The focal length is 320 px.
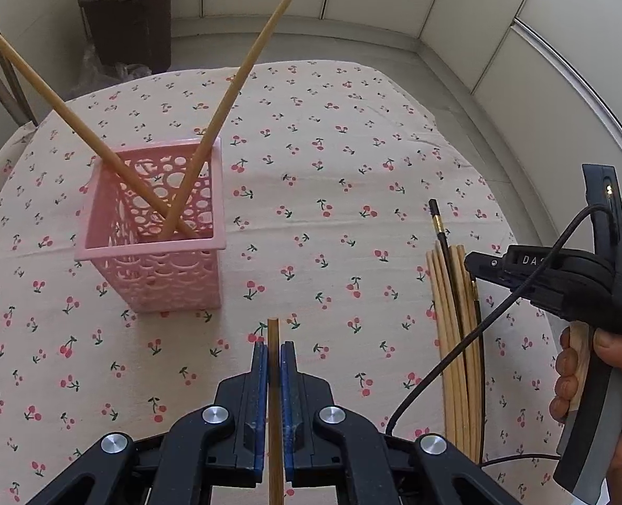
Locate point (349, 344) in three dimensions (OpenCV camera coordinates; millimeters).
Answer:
(30, 69, 239)

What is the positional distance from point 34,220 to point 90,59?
66.5cm

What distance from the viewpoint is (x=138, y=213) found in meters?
0.207

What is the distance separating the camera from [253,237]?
0.873 feet

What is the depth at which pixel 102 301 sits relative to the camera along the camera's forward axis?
21.1cm

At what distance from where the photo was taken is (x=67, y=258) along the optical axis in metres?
0.220

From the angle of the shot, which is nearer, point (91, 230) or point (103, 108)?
point (91, 230)

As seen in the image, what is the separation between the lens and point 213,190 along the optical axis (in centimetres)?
16.0

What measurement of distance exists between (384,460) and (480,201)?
367 mm

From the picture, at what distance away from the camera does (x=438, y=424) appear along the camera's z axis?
0.220 m

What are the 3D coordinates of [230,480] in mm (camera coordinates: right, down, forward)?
(-17, 51, 58)

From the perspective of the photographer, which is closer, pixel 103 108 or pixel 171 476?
pixel 171 476

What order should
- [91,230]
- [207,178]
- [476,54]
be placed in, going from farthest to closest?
[476,54], [207,178], [91,230]

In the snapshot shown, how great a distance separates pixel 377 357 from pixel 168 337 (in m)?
0.159

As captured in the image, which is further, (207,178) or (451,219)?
(451,219)

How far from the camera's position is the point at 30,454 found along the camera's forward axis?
13.6 cm

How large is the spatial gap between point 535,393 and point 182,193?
360 mm

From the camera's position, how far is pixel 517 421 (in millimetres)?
232

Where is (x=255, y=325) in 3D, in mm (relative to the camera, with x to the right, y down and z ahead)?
(-41, 53, 231)

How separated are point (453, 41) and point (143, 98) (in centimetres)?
104.2

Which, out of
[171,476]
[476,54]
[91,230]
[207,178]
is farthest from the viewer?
[476,54]

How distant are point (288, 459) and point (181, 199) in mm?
153

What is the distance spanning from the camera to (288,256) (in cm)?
26.3
